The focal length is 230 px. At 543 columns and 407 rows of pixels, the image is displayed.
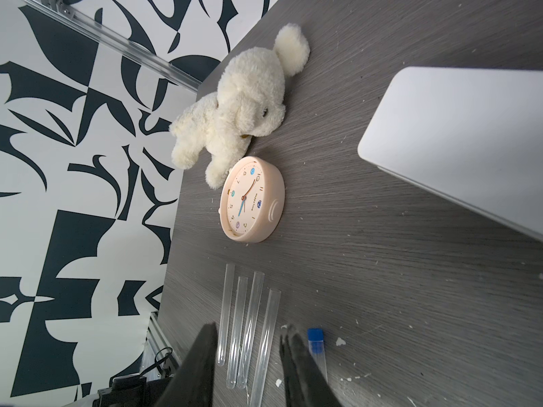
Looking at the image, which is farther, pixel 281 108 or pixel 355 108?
pixel 281 108

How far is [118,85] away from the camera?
638mm

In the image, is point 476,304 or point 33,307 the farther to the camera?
point 33,307

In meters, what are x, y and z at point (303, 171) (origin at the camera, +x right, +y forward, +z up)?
(0.042, 0.310, 0.040)

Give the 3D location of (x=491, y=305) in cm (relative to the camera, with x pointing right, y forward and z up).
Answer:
(14.6, 16.2, -6.3)

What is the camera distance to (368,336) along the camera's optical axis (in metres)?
0.215

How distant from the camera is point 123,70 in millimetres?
645

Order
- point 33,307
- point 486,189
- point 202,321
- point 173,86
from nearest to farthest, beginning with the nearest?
point 486,189 → point 202,321 → point 33,307 → point 173,86

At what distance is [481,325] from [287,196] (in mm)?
217

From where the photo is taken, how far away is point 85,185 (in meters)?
0.584

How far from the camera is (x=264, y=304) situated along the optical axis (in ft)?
1.054

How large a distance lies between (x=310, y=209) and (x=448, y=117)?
16.4 cm

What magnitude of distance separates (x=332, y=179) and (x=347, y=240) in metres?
0.069

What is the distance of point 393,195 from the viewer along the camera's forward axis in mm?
220

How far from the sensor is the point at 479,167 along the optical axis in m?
0.136

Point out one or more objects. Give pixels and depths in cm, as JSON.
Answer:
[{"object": "white box", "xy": [471, 141], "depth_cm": 14.0}, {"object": "cream plush dog", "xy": [238, 105], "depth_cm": 29.8}, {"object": "round peach clock", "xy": [252, 199], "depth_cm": 33.0}]

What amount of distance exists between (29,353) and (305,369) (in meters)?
0.795

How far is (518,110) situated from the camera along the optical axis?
0.128 metres
